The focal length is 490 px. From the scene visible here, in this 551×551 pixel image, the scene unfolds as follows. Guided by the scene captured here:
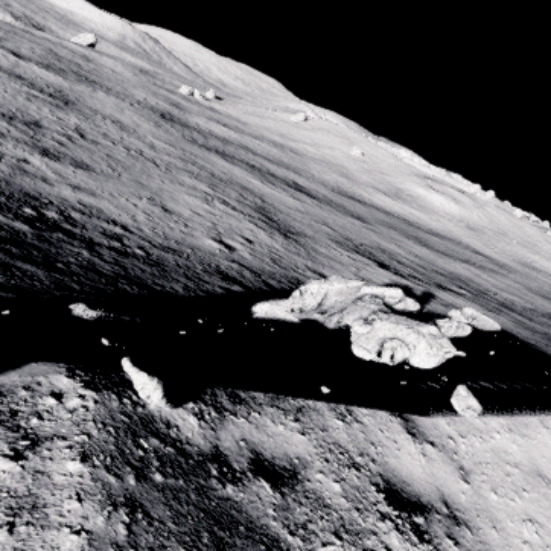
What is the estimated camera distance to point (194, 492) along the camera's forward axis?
373 centimetres

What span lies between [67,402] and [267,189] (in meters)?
47.1

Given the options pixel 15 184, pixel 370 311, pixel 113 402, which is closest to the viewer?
pixel 113 402

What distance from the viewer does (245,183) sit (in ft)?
158

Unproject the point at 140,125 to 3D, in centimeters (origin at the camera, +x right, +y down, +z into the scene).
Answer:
(-1444, -1673, 5459)

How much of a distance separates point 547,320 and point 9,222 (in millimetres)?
44593

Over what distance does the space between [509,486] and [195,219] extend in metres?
26.2

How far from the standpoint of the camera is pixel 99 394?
4023 mm

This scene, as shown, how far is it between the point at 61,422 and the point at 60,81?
66.2m

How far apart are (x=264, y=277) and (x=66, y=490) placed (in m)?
20.9

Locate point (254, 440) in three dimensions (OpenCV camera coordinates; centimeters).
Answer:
(-13, 134, 438)

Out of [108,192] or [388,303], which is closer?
[388,303]

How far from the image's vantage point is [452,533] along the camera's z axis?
4.56 m

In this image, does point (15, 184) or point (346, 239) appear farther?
point (346, 239)

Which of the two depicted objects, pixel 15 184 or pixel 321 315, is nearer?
pixel 321 315

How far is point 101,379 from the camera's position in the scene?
13.7 feet

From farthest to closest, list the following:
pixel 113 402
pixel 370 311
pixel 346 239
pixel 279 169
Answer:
pixel 279 169 > pixel 346 239 > pixel 370 311 > pixel 113 402

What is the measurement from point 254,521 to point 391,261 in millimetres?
39945

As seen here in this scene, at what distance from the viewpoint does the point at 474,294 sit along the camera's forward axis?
141 feet

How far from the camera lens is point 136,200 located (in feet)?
95.3

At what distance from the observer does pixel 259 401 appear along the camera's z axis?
477 centimetres

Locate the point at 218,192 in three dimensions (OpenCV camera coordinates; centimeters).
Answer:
(-434, -682, 3950)

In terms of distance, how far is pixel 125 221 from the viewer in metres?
24.9
